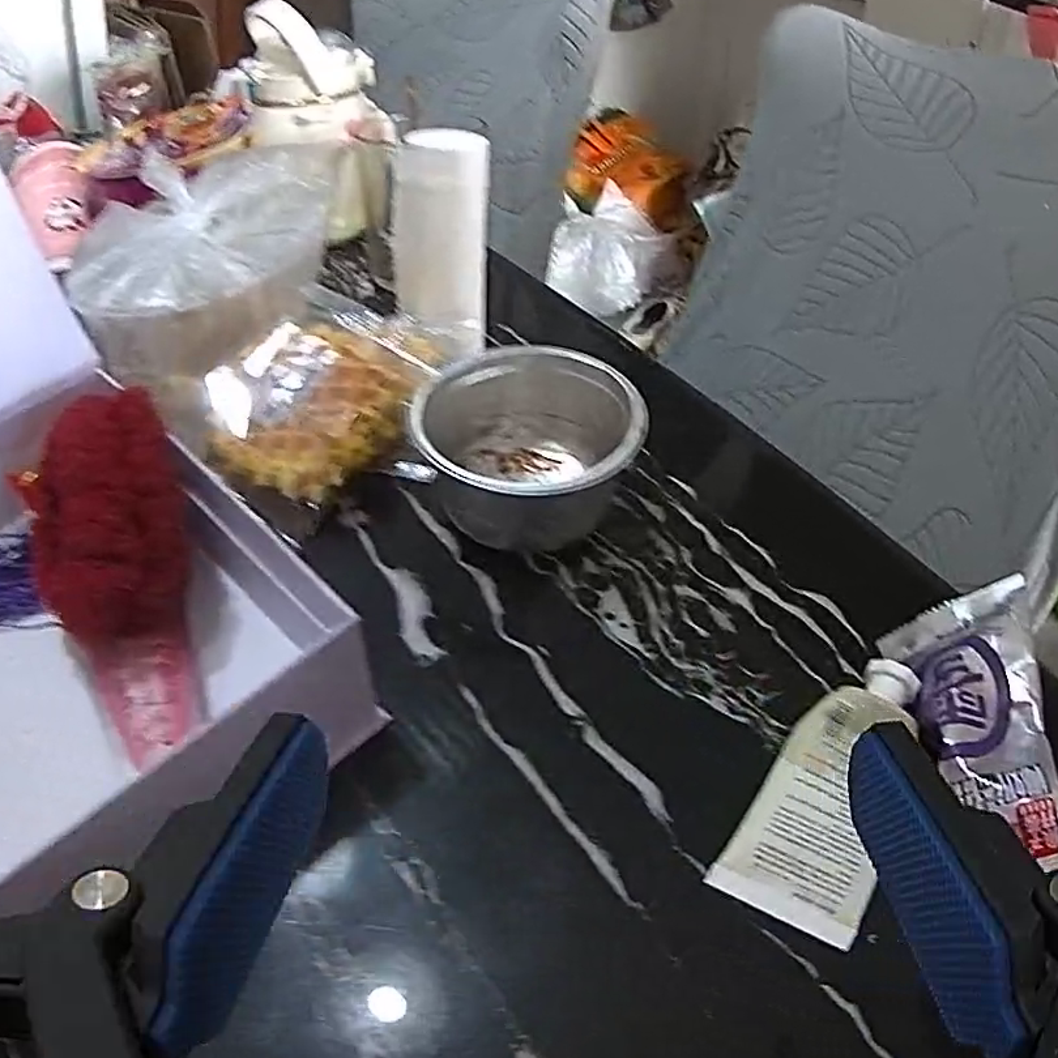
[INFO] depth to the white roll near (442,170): 37.9 centimeters
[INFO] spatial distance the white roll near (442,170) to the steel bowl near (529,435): 14.5 centimeters
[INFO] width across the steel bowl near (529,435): 9.7 centimeters
